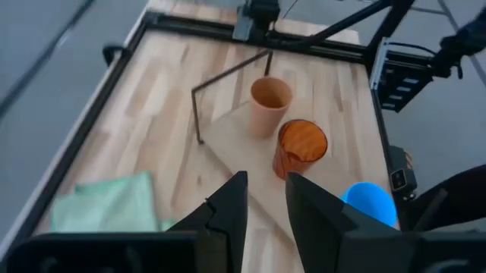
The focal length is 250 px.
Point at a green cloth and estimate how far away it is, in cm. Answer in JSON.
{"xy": [108, 205], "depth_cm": 48.1}
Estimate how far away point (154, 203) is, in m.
0.50
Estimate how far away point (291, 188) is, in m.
0.10
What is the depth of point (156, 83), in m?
0.67
